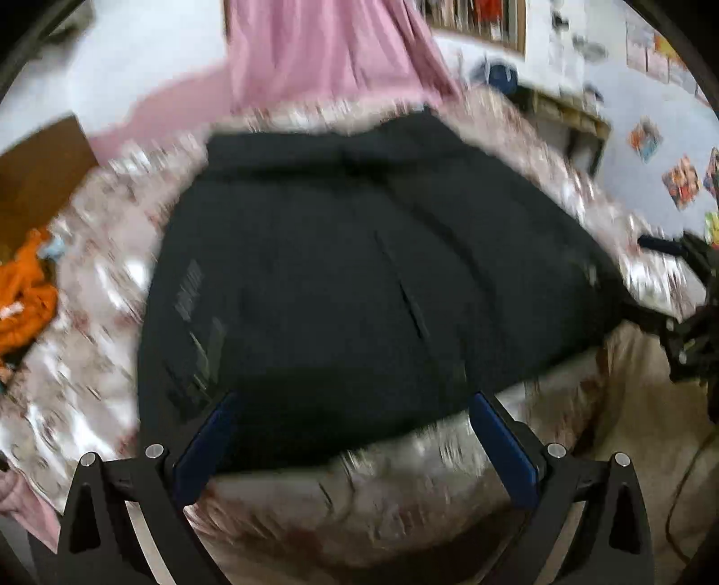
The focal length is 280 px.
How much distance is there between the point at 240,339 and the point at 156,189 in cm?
38.1

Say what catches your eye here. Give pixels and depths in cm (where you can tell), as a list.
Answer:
- floral bedspread (90, 315)
- large black jacket (342, 270): 23.0 cm

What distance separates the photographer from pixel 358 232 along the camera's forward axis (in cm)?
26.0

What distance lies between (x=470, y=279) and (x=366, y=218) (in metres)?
0.122

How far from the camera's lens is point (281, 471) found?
0.162 m

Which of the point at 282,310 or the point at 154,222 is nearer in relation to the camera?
the point at 282,310

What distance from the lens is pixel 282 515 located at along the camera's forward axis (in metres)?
0.148

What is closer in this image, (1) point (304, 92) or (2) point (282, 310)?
(2) point (282, 310)

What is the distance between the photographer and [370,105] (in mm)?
874

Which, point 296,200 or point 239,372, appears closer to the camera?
point 239,372

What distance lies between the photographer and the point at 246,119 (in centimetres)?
77.6

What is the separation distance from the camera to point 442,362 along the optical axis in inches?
7.61

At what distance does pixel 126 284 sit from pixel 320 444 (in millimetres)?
255

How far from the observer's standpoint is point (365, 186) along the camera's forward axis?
1.077 ft

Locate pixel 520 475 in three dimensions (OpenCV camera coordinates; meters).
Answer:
(0.049, 0.048, 0.060)

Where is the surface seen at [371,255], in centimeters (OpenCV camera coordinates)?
(1.5, -5.1, 24.3)

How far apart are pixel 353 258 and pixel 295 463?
0.171 metres

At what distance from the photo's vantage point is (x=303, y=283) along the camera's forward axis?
22.0 cm
